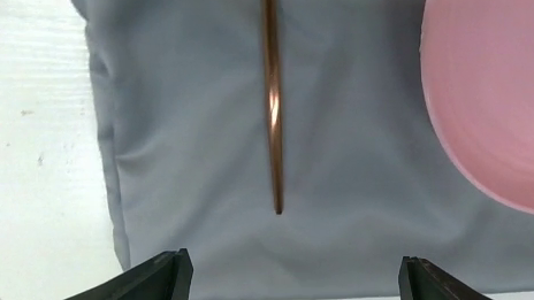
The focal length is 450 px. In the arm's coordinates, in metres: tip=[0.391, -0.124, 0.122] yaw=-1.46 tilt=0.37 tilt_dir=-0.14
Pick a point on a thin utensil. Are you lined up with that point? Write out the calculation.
Thin utensil: pixel (272, 84)
Going straight down, the gripper lands at: (281, 149)
Gap right in the picture ≈ -0.003 m
Gap up in the picture ≈ 0.035 m
Picture right, in the arm's axes = (cos(yaw), sin(yaw)) = (cos(-1.46), sin(-1.46)) = (0.111, -0.994)
Picture up, in the arm's axes = (-sin(yaw), cos(yaw)) = (0.994, 0.111)
Move = gap right · picture right + gap up · picture up = -0.003 · (0.111, -0.994) + 0.035 · (0.994, 0.111) = (0.034, 0.007) m
Target = tip + move = (0.391, -0.124) + (0.034, 0.007) = (0.425, -0.117) m
Length of the move = √(0.034² + 0.007²) = 0.035 m
Lined up (within 0.02 m)? 0.035 ≥ 0.02, so no
